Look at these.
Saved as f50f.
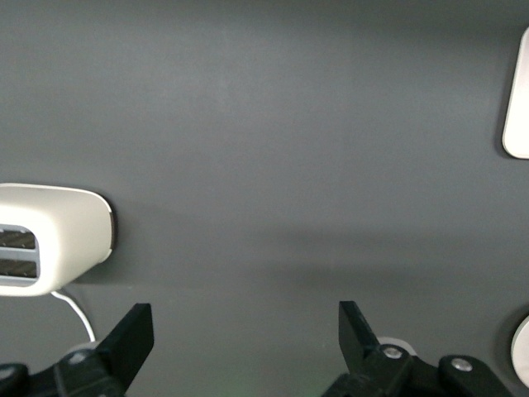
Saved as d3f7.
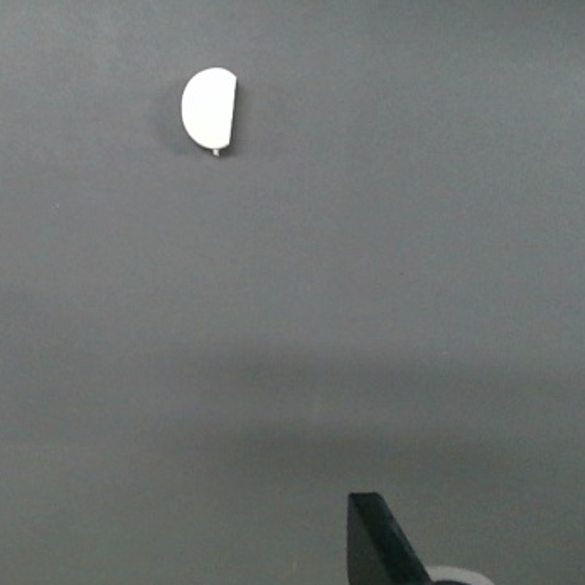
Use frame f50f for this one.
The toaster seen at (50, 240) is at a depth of 0.431 meters.
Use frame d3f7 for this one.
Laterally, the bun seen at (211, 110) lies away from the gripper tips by 0.018 meters right.
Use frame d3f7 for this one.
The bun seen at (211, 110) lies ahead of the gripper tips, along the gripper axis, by 0.381 meters.
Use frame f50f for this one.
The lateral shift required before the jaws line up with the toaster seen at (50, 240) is 0.285 meters left.
